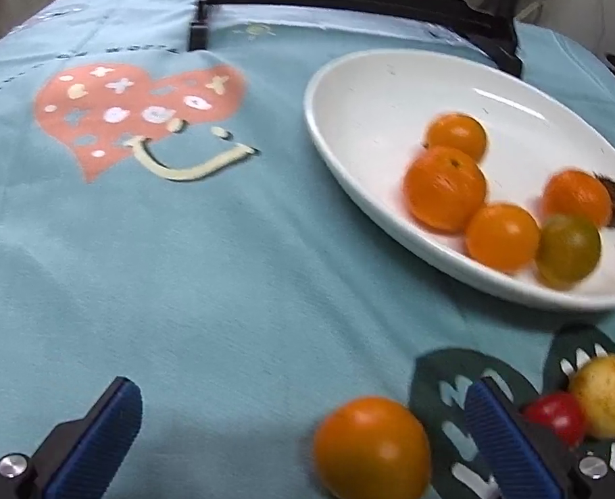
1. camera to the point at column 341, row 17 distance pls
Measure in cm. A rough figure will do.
~45 centimeters
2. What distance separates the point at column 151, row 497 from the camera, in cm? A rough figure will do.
~12 centimeters
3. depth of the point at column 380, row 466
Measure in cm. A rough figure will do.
~11 centimeters
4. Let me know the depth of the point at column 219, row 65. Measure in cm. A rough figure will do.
~30 centimeters
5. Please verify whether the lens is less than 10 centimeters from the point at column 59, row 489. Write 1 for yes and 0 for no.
1
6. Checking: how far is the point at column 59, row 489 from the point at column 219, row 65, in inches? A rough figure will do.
~12 inches
